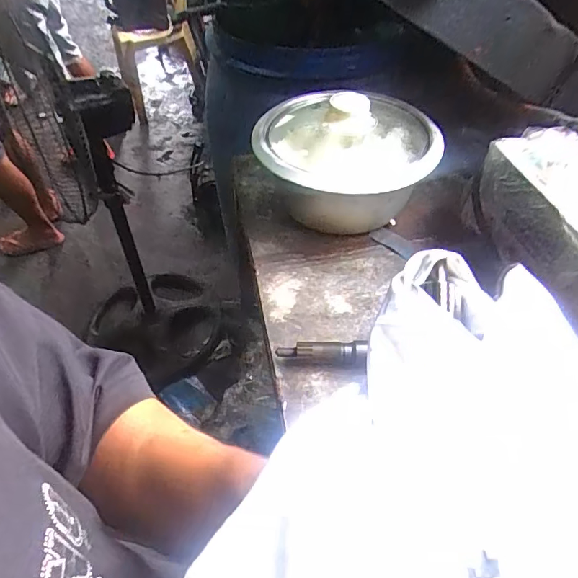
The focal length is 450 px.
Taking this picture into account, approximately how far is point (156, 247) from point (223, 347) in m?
0.588

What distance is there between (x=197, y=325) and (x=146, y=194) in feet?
3.117

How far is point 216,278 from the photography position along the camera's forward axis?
5.905 ft

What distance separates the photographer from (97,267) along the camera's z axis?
1.898 metres

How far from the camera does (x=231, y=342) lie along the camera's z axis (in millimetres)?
1600

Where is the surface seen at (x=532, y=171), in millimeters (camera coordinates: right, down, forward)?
(243, -118, 453)

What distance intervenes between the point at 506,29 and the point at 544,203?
0.659ft

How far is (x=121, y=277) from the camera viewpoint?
5.888ft

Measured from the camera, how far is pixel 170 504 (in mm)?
252

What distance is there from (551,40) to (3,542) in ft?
2.110

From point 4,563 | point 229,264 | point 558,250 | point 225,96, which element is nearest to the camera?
point 4,563

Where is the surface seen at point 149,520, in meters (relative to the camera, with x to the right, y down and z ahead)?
(-0.077, 0.128, 0.251)

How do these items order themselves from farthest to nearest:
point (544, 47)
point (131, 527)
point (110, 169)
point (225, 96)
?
point (110, 169)
point (225, 96)
point (544, 47)
point (131, 527)

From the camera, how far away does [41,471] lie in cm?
19.2

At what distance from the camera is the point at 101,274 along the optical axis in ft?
6.177

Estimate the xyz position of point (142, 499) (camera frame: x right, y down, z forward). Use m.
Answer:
(-0.084, 0.120, 0.258)

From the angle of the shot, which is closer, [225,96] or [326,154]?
[326,154]

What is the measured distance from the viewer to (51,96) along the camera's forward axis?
978mm

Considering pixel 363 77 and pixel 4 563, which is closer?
pixel 4 563

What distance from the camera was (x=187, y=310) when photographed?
1.654 m

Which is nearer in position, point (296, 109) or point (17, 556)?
point (17, 556)

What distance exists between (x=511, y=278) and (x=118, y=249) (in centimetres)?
221.1

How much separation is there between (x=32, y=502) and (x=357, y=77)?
0.985 m
